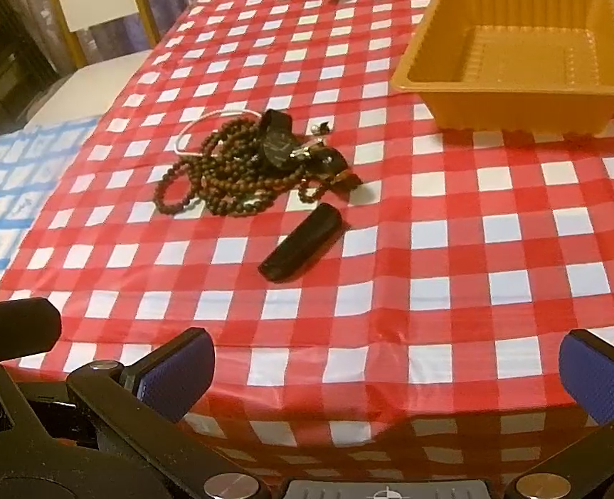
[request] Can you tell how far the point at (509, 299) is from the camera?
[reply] I'd estimate 0.331 meters.
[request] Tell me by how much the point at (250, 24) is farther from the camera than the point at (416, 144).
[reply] 0.282 meters behind.
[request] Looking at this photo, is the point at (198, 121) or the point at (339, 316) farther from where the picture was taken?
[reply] the point at (198, 121)
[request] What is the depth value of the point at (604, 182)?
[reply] About 0.372 meters from the camera.
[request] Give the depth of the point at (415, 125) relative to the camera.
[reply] That's 0.483 meters.
